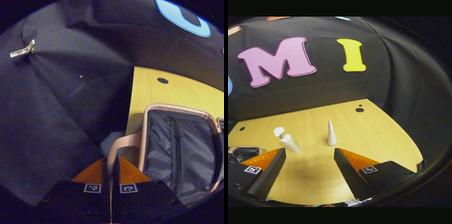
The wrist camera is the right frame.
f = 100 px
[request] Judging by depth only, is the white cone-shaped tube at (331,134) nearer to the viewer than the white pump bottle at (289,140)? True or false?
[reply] false
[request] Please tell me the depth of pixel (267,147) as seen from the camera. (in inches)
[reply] 13.8 inches
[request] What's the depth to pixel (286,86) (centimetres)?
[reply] 46.4 centimetres
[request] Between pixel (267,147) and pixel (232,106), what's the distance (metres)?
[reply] 0.480 metres
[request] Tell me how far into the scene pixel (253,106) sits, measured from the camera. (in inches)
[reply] 17.1 inches
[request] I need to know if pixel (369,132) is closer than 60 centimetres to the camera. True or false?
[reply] true
